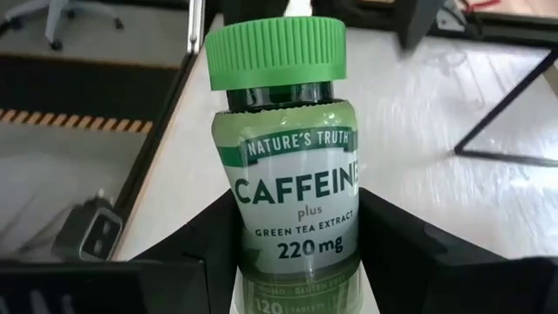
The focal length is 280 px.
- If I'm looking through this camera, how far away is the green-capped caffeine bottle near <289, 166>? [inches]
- roughly 3.0 in
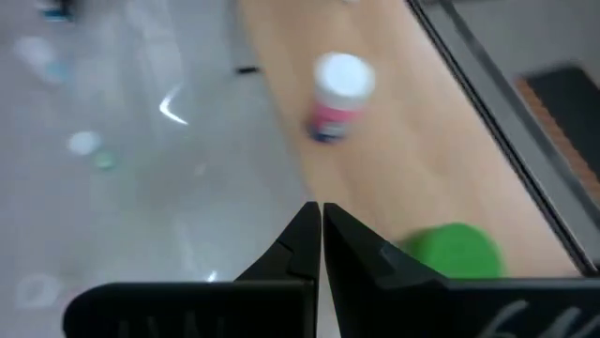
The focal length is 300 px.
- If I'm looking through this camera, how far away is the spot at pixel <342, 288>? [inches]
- roughly 3.4 in
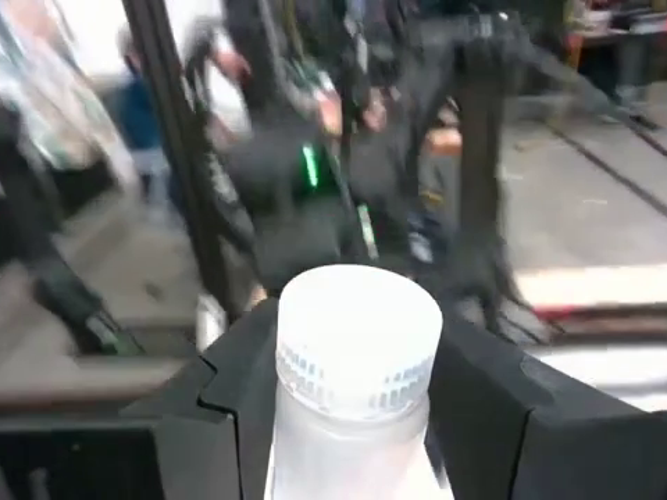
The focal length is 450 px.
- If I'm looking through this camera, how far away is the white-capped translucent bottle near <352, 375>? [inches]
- roughly 3.0 in
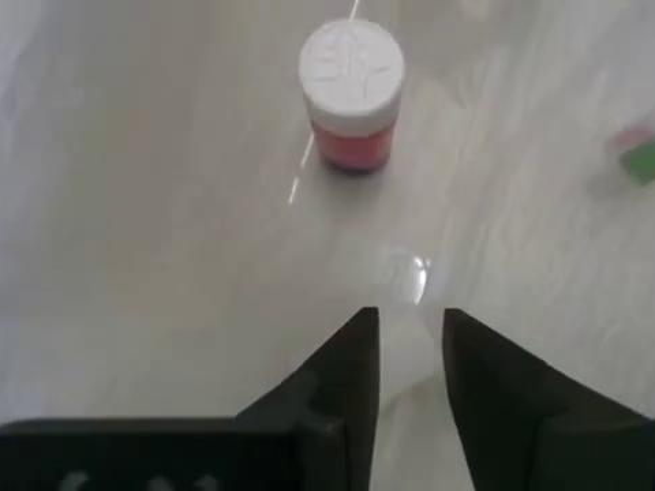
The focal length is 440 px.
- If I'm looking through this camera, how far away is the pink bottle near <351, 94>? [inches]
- roughly 5.9 in
